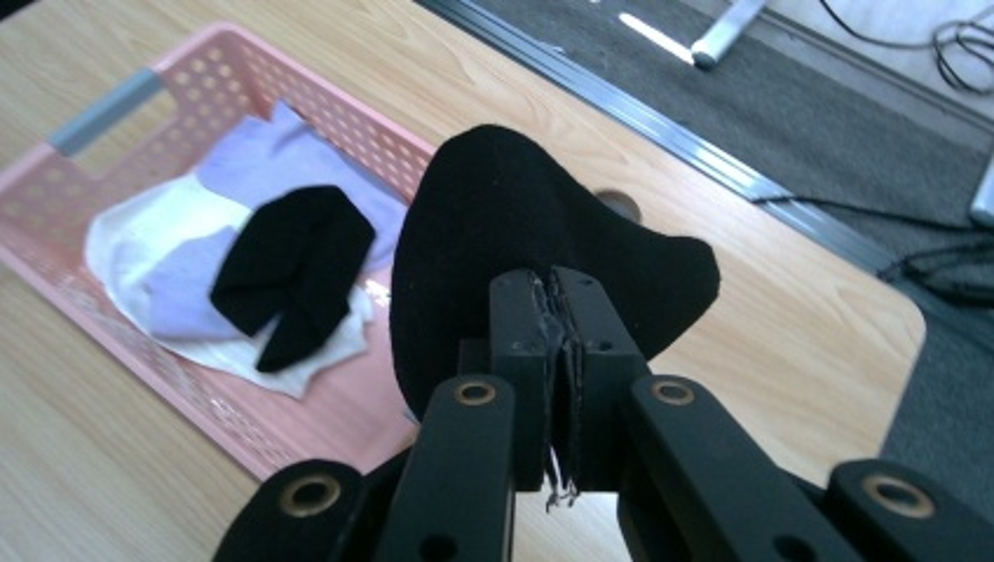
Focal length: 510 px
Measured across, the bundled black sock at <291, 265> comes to 4.6 in.
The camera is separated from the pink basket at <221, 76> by 15.1 in.
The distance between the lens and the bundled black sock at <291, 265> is 13.8 in.
